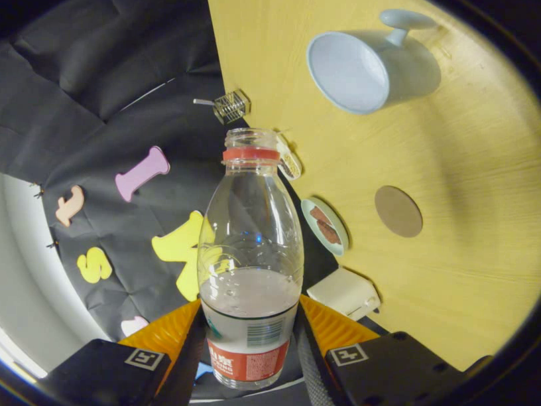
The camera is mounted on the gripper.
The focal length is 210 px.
Operator: what's the real distance the round brown coaster located at column 398, row 211 to the pale blue cup located at column 349, row 72
Robot: I'd say 26.3 cm.
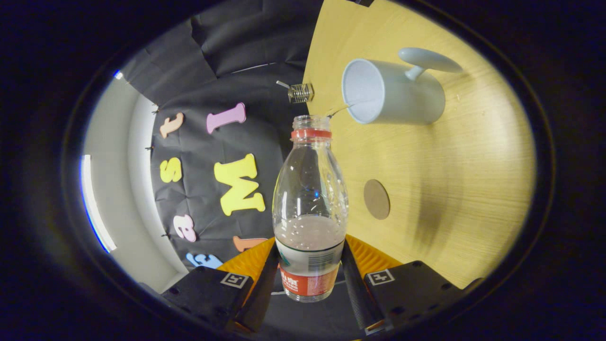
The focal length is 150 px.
Operator: what's the real distance the bottle located at column 310, row 208 to the cup located at column 395, row 92
Robot: I'd say 12.5 cm.
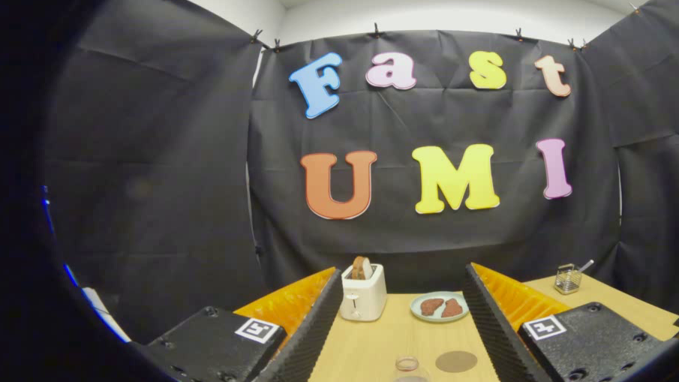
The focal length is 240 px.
Operator: what's the real distance the pale plate located at column 440, row 318 to the point at column 395, row 130
Robot: I'd say 82.2 cm.
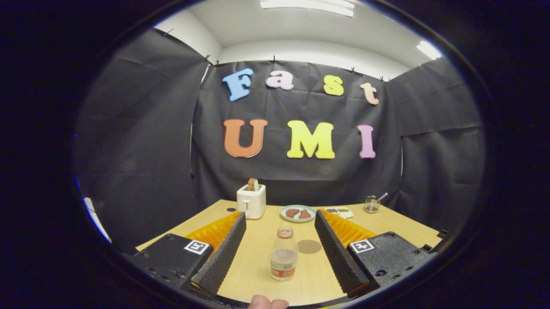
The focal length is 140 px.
Operator: what's the real distance the small flat dish located at column 339, row 211 to the white toaster located at column 252, row 201
Robot: I'd say 51.8 cm.
